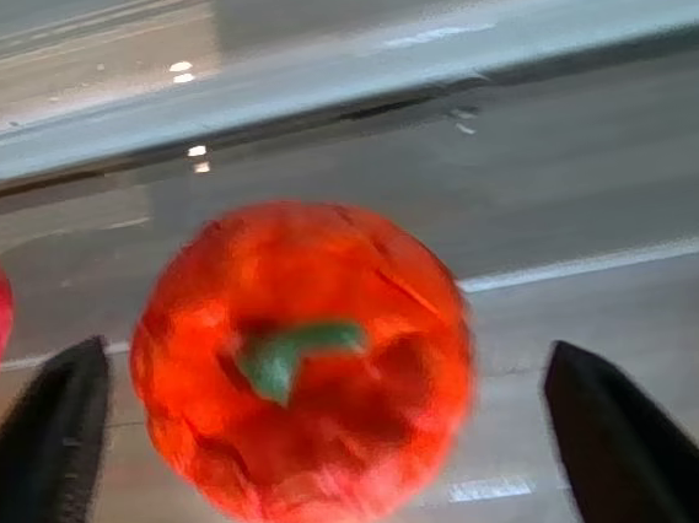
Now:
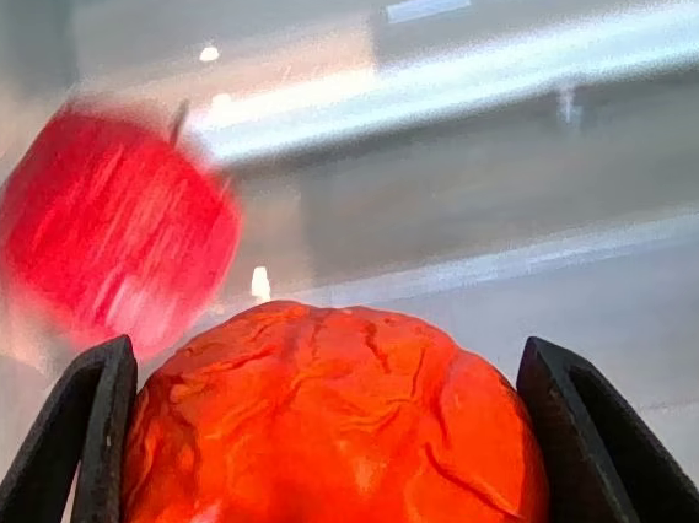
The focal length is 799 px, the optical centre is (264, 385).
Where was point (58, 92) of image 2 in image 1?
out of view
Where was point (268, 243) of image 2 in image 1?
[113, 258]
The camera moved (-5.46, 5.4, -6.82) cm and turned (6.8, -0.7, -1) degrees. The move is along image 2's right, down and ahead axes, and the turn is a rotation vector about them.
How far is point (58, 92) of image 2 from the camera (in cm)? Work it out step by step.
Same point in image 1: out of view, so can't triangulate
Estimated depth ≈ 34.2 cm
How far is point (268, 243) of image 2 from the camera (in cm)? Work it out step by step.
Same point in image 1: (113, 258)
Lens distortion: small
Corrected for the turn = (113, 258) rotated by (-6.8, 0.7, 1) degrees = (126, 352)
Disparity in x = 126 - 268 = -142 px
Pixels from centre = 126 - 264 = -138 px
Depth = (focal length · move right - pixels from centre · move ahead) / disparity = (799 · (-5.46) - (-138) · (-6.82)) / (-142) = (-4362.54 - 941.16) / (-142) = -5303.7 / (-142) = 37.4 cm
